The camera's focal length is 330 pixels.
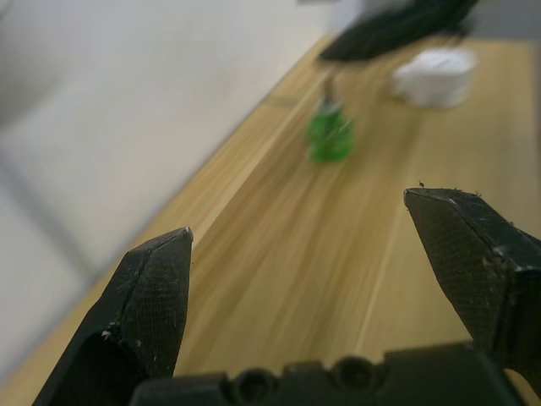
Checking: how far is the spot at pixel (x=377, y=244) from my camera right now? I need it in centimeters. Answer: 23.7
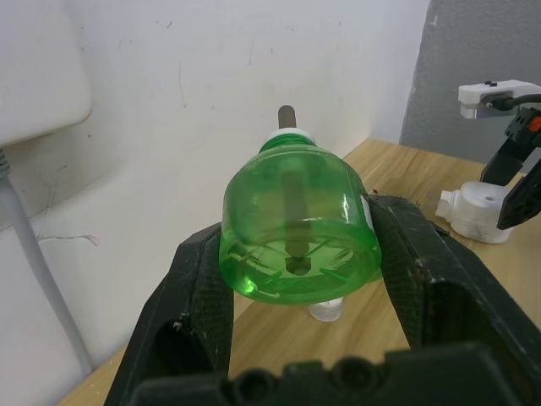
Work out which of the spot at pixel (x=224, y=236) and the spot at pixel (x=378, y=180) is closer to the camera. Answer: spot at pixel (x=224, y=236)
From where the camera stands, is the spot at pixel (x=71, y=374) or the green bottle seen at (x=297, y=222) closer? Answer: green bottle seen at (x=297, y=222)
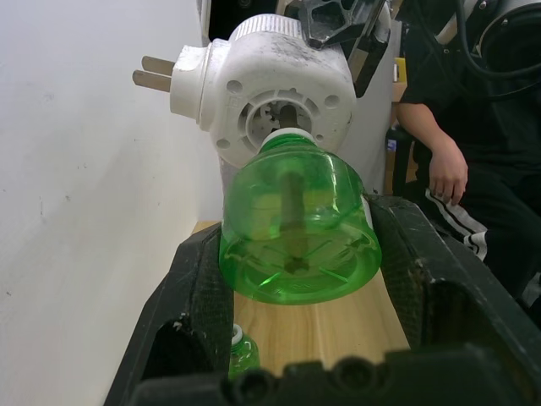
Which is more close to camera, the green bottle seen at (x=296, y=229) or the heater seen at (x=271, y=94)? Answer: green bottle
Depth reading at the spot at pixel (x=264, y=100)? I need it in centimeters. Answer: 11.3
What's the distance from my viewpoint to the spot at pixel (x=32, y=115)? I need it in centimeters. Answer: 25.2
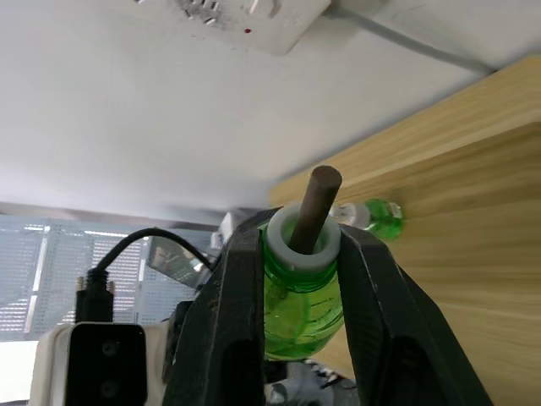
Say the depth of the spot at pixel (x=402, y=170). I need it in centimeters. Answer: 35.8
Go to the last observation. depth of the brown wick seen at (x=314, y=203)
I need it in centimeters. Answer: 8.0
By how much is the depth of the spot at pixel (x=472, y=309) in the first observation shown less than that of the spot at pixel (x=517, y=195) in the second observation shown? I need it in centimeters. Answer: 19.6
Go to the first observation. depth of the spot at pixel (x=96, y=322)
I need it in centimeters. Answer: 6.2
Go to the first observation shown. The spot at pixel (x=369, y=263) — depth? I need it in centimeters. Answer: 22.7
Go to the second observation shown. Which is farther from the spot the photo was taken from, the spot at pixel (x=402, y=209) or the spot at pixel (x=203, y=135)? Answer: spot at pixel (x=203, y=135)
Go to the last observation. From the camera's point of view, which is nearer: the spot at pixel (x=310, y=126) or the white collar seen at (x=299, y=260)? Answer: white collar seen at (x=299, y=260)
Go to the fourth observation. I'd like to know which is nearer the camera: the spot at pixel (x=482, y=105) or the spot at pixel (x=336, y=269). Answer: spot at pixel (x=336, y=269)
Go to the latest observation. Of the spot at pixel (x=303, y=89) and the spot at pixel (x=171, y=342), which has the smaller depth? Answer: spot at pixel (x=171, y=342)
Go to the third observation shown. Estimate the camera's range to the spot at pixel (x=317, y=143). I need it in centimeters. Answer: 12.6
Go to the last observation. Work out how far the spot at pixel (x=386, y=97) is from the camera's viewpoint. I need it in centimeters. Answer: 37.9
